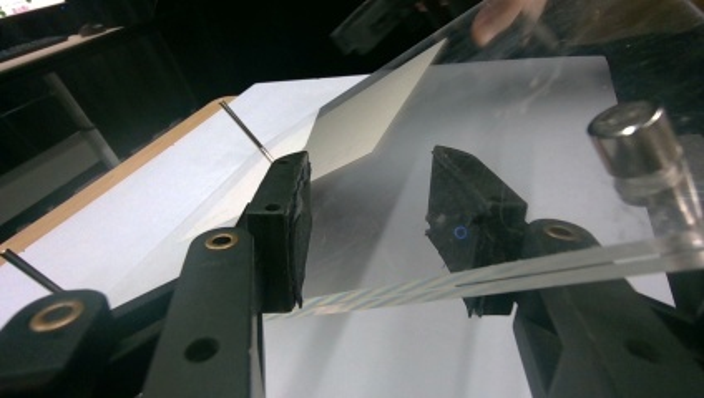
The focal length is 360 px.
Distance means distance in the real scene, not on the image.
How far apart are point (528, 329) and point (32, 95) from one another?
7.023ft

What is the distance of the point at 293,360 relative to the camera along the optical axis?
0.634 feet

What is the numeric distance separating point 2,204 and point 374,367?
1.794m

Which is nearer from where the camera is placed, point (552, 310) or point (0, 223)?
point (552, 310)

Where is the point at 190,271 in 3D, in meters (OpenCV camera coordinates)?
(-0.031, 0.014, 0.068)

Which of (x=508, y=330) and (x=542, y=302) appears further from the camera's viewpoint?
(x=508, y=330)

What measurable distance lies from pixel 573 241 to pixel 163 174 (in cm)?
43.6

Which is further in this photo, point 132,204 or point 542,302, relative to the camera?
point 132,204

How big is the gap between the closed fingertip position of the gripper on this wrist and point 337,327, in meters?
0.124

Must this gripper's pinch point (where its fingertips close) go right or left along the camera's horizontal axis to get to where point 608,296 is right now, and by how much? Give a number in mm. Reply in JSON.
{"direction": "right", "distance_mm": 38}

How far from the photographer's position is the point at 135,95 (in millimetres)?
1853

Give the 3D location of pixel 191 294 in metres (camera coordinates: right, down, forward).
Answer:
(-0.028, 0.017, 0.062)

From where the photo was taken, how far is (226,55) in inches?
51.75

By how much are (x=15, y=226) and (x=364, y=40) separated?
182.7cm

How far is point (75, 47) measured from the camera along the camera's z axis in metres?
1.084

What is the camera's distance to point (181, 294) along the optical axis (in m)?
0.062

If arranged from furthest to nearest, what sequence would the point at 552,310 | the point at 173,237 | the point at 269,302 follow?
the point at 173,237, the point at 269,302, the point at 552,310

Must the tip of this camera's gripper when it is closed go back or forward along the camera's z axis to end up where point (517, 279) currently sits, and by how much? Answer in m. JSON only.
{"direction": "back", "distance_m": 0.042}

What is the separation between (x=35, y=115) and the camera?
165.9 cm

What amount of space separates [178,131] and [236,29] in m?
0.821

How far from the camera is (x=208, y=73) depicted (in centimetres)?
140.8

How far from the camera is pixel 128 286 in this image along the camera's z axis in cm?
27.1

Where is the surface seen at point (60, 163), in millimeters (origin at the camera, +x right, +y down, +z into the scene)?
(-1247, -154, 1528)

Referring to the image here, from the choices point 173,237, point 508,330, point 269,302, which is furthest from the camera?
point 173,237

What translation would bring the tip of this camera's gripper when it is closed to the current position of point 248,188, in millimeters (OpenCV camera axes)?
(-105, -6, 239)

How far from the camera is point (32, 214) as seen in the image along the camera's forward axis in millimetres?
1497

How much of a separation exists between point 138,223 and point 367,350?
26.9cm
